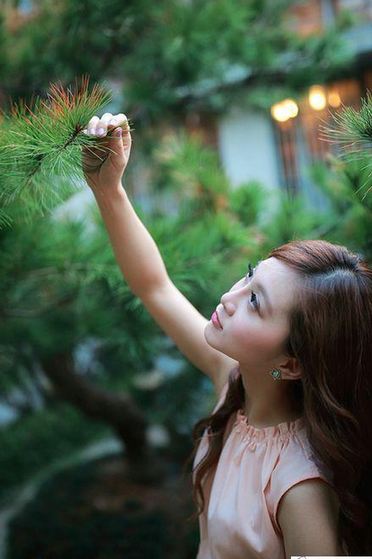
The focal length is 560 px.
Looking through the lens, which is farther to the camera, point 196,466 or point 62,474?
point 62,474

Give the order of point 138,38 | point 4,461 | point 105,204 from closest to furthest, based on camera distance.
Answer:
point 105,204 < point 138,38 < point 4,461

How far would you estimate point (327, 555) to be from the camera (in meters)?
0.78

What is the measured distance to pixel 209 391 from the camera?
217cm

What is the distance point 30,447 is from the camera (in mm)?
3503

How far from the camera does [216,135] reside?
168 inches

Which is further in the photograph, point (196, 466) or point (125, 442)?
point (125, 442)

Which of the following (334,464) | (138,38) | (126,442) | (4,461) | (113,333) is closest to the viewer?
(334,464)

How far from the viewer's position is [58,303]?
1.44m

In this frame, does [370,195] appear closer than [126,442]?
Yes

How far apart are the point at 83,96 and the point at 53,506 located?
87.1 inches

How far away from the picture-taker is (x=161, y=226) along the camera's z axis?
1347mm

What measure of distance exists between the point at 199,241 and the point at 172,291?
28cm

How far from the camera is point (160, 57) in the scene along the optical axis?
1807mm

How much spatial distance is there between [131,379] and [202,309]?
1021mm

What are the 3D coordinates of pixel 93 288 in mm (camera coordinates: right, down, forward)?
(-229, 22, 1388)

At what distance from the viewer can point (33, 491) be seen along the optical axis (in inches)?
113

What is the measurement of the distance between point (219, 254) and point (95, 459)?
82.0 inches

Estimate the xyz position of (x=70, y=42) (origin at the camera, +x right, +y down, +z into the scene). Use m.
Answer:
(-0.34, -0.69, 1.61)

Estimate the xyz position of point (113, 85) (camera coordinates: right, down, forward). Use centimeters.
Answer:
(-30, -79, 228)

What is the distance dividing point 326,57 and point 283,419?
156 centimetres

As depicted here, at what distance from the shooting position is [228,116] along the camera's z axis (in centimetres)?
237

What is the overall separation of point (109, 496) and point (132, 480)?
0.17 metres
